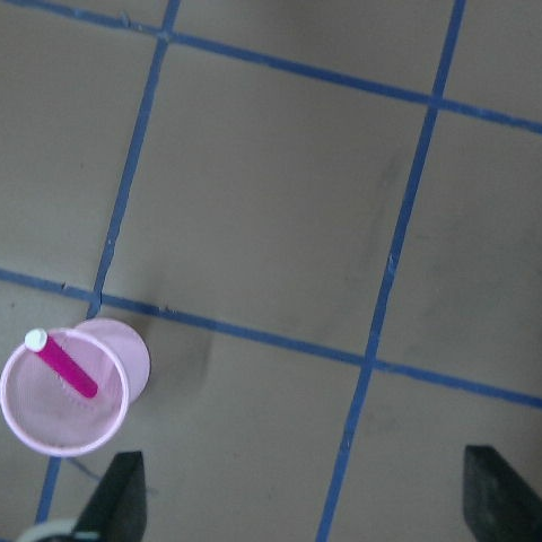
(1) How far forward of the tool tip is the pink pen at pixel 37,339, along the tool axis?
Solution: 18.4 centimeters
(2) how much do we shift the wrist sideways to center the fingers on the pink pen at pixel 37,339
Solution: 15.9 centimeters left
